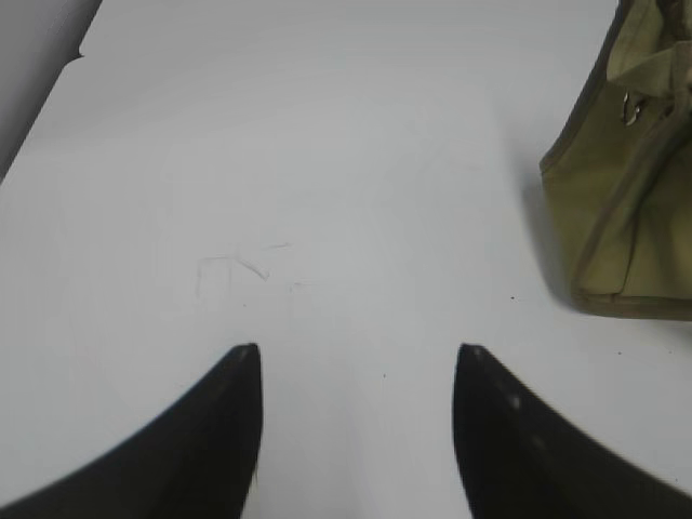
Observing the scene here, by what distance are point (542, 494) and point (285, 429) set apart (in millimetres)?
276

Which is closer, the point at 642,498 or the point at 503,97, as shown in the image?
the point at 642,498

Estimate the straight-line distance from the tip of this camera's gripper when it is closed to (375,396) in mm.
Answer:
230

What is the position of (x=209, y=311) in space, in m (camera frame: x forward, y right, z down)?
(0.385, -0.101, 0.049)

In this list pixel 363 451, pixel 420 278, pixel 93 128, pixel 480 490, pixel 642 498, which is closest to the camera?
pixel 642 498

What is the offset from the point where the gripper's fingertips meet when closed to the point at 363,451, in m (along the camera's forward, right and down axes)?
(0.196, 0.007, 0.090)

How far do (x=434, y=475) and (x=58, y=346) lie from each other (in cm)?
26.2

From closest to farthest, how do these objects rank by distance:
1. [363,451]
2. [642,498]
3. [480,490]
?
[642,498] < [480,490] < [363,451]

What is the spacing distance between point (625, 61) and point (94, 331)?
0.38 m

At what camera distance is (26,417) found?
332 millimetres

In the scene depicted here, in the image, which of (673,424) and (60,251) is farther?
(60,251)

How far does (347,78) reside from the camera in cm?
59.7

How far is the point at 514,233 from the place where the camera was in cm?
43.4

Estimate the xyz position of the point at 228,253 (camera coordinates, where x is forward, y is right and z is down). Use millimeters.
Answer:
(422, -96, 7)

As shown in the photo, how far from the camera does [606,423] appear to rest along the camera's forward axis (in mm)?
327

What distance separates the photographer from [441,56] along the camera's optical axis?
626 mm

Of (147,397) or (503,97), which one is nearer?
(147,397)

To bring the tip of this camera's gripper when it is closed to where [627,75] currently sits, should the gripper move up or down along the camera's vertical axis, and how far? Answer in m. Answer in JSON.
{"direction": "up", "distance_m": 0.130}

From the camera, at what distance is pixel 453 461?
1.026ft

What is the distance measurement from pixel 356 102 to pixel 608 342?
1.119 feet

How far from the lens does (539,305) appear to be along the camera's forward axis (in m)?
0.39

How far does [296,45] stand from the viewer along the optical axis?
0.65 metres

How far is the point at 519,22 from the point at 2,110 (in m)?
0.60

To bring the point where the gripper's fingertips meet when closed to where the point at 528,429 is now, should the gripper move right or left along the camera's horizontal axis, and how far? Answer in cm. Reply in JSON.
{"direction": "right", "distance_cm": 2.5}

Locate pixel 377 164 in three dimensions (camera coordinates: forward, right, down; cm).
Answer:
(49.4, 2.7, -7.4)

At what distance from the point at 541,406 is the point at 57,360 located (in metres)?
0.35

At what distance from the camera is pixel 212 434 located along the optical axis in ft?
0.28
